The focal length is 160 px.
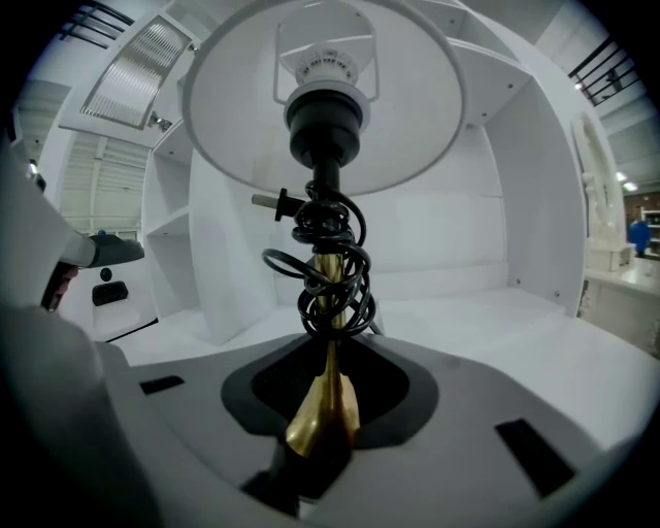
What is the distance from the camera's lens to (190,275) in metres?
0.398

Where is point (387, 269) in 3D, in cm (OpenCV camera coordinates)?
(14.6, 2.6, 40.2)

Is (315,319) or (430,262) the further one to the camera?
(430,262)

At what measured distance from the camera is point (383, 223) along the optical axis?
1.287 ft

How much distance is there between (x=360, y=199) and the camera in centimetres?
39.7

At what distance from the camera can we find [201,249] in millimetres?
224

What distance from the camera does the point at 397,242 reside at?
0.390 metres

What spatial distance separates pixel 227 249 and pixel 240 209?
10.2 cm

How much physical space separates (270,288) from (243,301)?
4.37 inches

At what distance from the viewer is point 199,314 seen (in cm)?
35.9

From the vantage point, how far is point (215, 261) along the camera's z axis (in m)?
0.252

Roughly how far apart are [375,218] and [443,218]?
185 millimetres

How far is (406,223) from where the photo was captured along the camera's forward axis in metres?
0.379

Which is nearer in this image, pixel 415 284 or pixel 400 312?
pixel 400 312

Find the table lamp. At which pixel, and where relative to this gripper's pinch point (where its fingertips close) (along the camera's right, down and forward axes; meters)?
[328,277], offset (0.005, -0.042, -0.013)

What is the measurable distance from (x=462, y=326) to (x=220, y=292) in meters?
0.453

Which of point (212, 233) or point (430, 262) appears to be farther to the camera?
point (430, 262)

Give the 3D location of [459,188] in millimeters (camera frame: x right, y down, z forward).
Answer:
(346, -195, 333)
